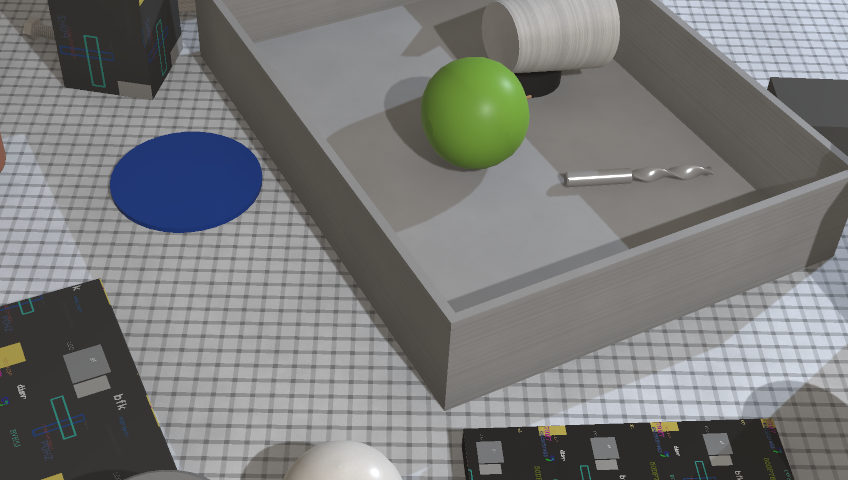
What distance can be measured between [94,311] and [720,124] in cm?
45.9

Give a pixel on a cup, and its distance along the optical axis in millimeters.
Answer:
(551, 34), 878 millimeters

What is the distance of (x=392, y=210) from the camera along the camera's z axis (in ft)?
2.75

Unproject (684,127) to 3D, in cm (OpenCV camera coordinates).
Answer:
(19.6, -8.4, 91.9)

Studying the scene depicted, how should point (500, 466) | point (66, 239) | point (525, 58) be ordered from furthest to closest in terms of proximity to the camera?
point (525, 58), point (66, 239), point (500, 466)

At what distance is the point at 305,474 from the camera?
604 mm

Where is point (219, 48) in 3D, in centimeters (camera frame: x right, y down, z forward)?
(-15.2, -14.3, 91.3)

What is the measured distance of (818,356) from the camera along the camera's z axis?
75.9 cm

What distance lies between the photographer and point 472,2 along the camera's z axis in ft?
3.40

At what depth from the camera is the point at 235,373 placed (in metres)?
0.73

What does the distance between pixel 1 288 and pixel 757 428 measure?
0.47 m

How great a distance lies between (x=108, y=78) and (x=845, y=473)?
1.910ft

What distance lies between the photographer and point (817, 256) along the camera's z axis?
2.674 ft

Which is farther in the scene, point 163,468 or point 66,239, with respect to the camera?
point 66,239

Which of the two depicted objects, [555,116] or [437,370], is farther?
[555,116]

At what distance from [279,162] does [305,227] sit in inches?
2.47

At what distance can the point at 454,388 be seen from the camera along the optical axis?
705 mm

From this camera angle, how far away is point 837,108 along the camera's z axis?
0.85 m
